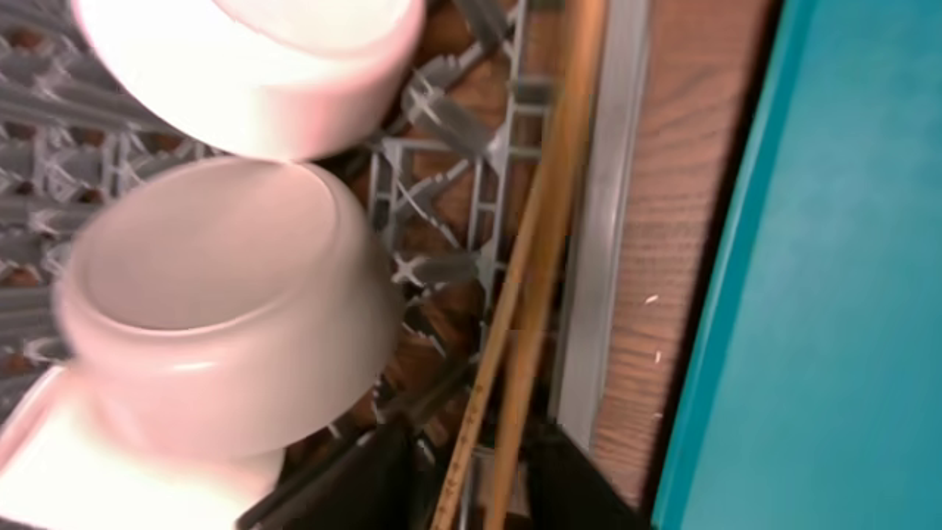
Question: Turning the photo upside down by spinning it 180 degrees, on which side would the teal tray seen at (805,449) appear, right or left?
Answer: left

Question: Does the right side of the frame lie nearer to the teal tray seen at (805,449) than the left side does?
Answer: yes

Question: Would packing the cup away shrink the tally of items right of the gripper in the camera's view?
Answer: no

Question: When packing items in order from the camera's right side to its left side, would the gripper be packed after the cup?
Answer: no

